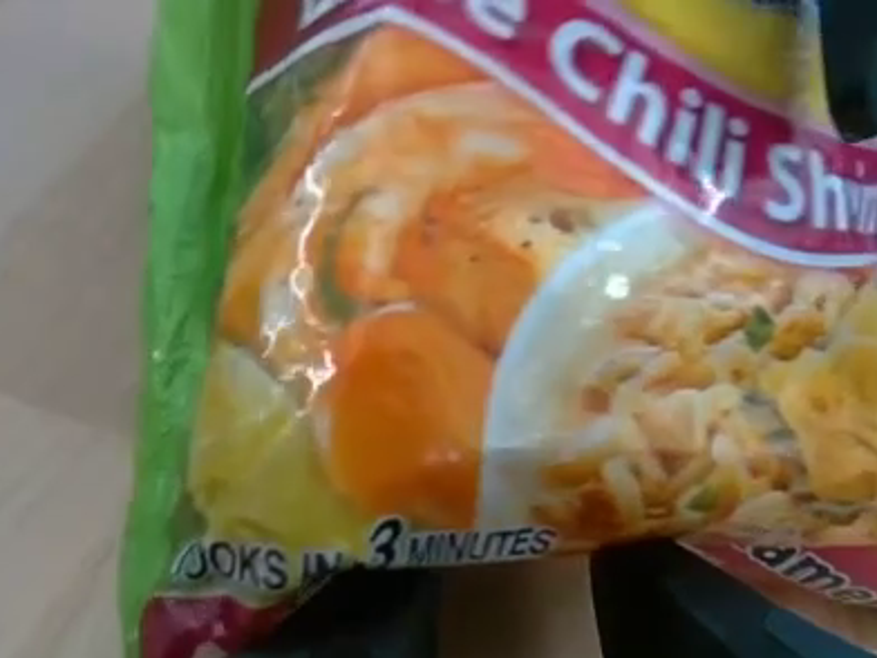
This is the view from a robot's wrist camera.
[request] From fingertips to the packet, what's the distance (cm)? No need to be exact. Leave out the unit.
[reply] 5
